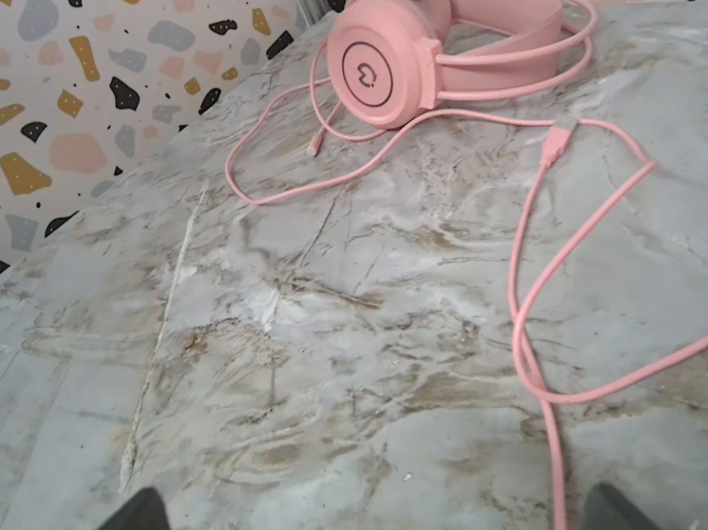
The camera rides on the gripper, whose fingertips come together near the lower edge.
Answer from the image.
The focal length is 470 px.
### Tell me whether the pink headphones seen at (x=393, y=73) is left or right of the end effector.
right

### Vertically, in the gripper's view, how far is the pink headphones seen at (x=393, y=73) from the jaws' center line?
0.031 m up

### Distance from the jaw tips to the pink headphones seen at (x=393, y=73) along the approach axis?
around 0.329 m

